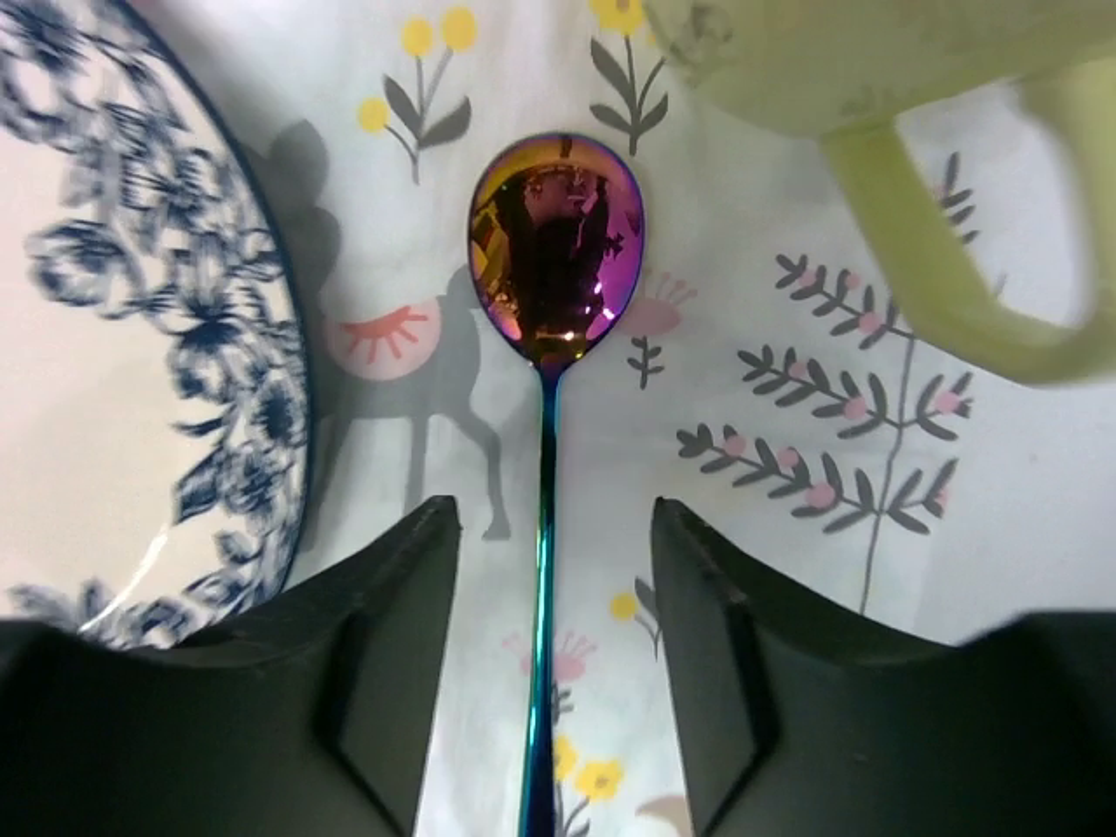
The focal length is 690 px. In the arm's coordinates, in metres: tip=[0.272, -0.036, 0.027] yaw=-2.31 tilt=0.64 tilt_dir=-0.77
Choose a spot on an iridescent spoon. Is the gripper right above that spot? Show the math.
Iridescent spoon: at (555, 244)
Where the gripper would land: (551, 477)
Offset right in the image ≈ 0.001 m
Offset up in the image ≈ 0.057 m
Image right, in the arm's axes = (cos(yaw), sin(yaw)) = (cos(-2.31), sin(-2.31)) = (-0.674, -0.739)
Image up, in the arm's axes = (-sin(yaw), cos(yaw)) = (0.739, -0.674)
Move = offset right × image right + offset up × image up = 0.001 × (-0.674, -0.739) + 0.057 × (0.739, -0.674) = (0.041, -0.039) m
New position = tip + move = (0.272, -0.036) + (0.041, -0.039) = (0.313, -0.075) m
Distance to move = √(0.041² + (-0.039)²) = 0.057 m
Lined up (within 0.02 m)? 0.057 ≥ 0.02, so no
